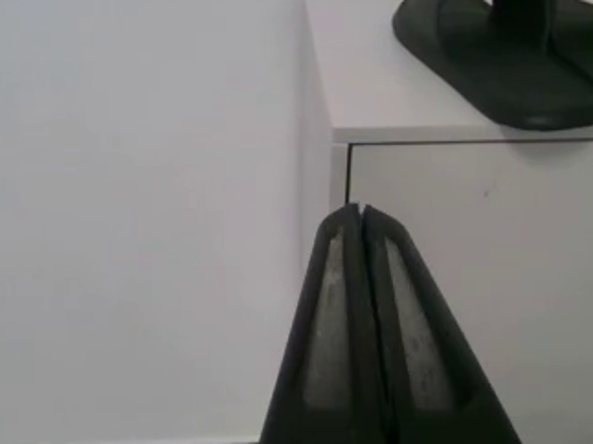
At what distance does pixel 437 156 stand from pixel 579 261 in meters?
0.13

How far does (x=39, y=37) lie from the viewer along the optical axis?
51.1cm

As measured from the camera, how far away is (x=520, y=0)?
1.195ft

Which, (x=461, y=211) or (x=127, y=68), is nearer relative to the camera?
(x=461, y=211)

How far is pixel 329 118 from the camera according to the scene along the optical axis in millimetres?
290

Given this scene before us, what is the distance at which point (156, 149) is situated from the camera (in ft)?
1.87

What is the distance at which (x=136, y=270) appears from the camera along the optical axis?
2.123 ft

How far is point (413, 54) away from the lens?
362mm

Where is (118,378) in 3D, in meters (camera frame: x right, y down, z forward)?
(-0.224, 0.197, 0.739)

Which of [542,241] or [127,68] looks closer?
[542,241]

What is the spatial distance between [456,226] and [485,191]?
0.03 metres

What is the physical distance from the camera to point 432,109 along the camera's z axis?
299mm

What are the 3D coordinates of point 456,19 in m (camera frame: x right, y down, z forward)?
(0.099, -0.127, 0.376)

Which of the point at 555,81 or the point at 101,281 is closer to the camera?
the point at 555,81

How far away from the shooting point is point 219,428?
0.81 metres

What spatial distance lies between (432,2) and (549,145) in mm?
108

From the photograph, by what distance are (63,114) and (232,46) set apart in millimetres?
167

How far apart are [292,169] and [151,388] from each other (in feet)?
1.18

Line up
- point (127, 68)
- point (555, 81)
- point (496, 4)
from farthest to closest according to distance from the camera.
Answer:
point (127, 68), point (496, 4), point (555, 81)

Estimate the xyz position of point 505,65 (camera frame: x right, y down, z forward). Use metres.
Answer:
(0.112, -0.084, 0.321)

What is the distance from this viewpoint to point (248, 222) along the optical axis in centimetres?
62.0

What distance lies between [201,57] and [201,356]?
36.9 cm

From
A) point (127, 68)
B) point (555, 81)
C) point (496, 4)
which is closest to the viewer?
point (555, 81)
